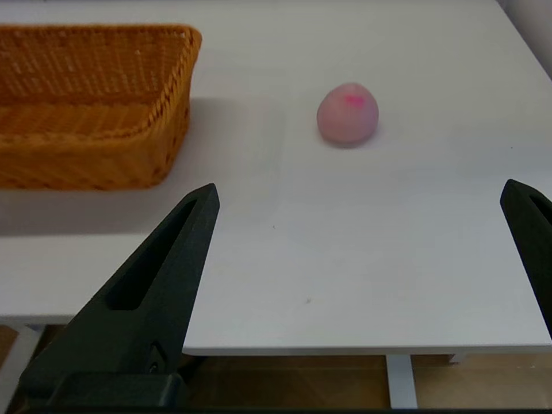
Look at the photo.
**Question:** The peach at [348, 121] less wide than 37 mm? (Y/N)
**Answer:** N

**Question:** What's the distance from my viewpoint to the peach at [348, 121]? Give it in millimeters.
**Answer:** 357 mm

